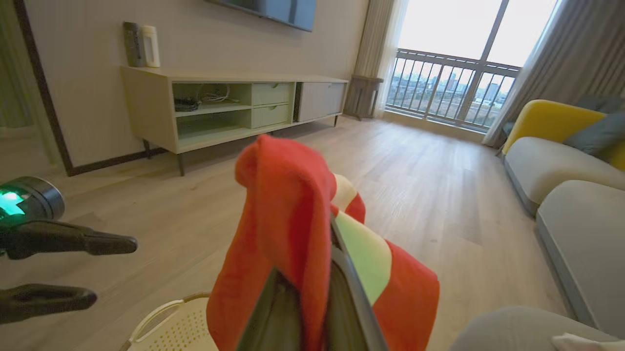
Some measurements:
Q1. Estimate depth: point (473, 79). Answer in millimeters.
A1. 3469 mm

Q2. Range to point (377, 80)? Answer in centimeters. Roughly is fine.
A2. 349 cm

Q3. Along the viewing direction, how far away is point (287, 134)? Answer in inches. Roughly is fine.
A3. 92 in

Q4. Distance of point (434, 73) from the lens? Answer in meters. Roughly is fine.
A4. 3.66 m

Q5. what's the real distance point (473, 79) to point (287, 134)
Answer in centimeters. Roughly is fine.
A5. 299 cm

